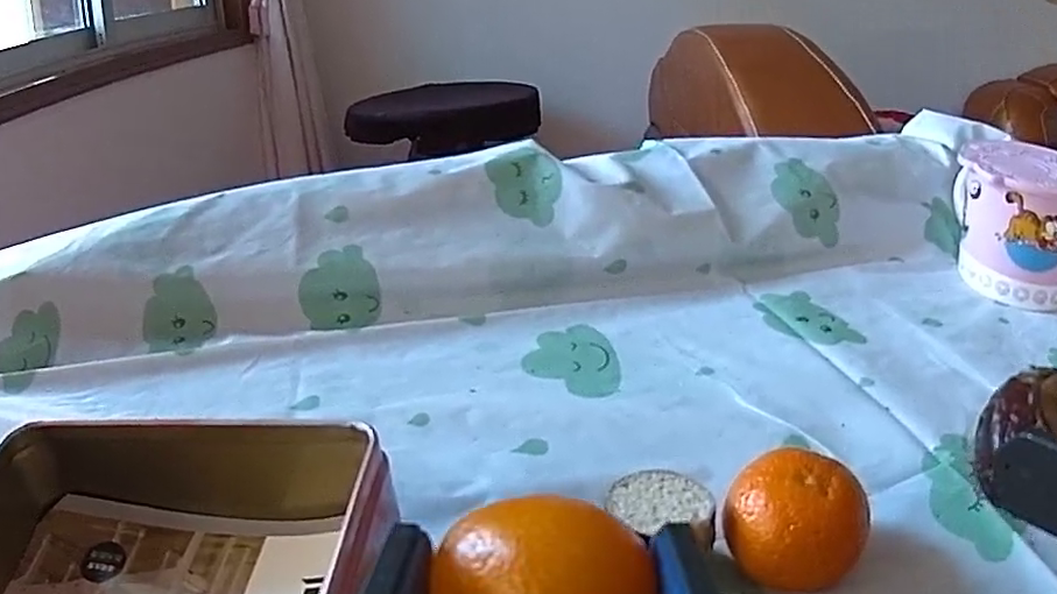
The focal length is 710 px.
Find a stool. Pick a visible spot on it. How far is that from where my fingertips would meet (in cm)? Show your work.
Where the fingertips would meet: pixel (538, 549), depth ≈ 13.1 cm
Stool: pixel (444, 112), depth ≈ 190.1 cm
Ahead = object depth - fingertip depth = 190.1 - 13.1 = 177.0 cm
Right of the fingertips ≈ -26.7 cm
Down from the fingertips ≈ -74.0 cm
Distance = sqrt(ahead^2 + right^2 + down^2) = sqrt(177.0^2 + (-26.7)^2 + (-74.0)^2) = 193.7 cm
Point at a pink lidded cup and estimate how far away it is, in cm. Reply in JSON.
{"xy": [1023, 242], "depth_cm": 34.2}
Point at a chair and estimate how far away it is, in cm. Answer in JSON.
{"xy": [747, 80], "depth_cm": 125.6}
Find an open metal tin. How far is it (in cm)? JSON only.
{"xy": [188, 430], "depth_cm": 21.2}
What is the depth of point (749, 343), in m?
0.33
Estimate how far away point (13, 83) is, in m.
1.10
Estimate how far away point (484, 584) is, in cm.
10.8
